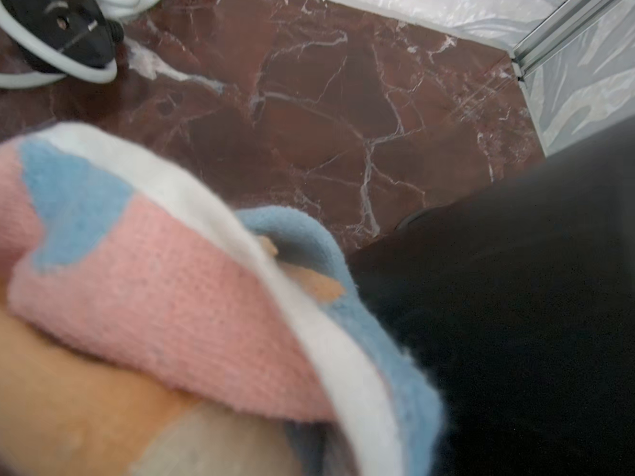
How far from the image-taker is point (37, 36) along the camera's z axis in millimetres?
161

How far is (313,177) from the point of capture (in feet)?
0.837

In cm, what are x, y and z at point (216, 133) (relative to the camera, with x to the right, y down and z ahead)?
(-7.3, -7.0, 23.2)

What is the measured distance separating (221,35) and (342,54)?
113mm

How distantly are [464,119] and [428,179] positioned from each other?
0.338 feet

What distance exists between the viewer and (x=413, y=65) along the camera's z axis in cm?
34.7

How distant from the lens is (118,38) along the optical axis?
0.673ft

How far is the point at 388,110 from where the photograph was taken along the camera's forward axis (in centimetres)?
31.2

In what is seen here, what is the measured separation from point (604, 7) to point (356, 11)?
0.334 m

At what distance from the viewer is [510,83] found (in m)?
0.415

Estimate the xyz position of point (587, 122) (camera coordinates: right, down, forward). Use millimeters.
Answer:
(366, -146, 441)

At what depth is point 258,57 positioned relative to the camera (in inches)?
10.49

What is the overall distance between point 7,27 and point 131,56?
7.7 centimetres

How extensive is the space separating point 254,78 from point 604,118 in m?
0.456

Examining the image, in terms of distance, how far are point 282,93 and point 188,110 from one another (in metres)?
0.078

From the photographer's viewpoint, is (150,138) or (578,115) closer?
(150,138)

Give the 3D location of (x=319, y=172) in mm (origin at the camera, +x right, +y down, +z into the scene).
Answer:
(1, -48, 259)

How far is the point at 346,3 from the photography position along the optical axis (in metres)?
0.331

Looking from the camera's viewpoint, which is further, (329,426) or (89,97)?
(89,97)

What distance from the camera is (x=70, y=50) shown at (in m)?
0.172

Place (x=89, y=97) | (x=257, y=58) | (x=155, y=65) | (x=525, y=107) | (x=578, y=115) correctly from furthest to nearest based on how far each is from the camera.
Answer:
(x=578, y=115), (x=525, y=107), (x=257, y=58), (x=155, y=65), (x=89, y=97)

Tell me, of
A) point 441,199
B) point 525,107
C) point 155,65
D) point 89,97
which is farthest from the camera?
point 525,107

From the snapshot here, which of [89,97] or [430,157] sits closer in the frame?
[89,97]
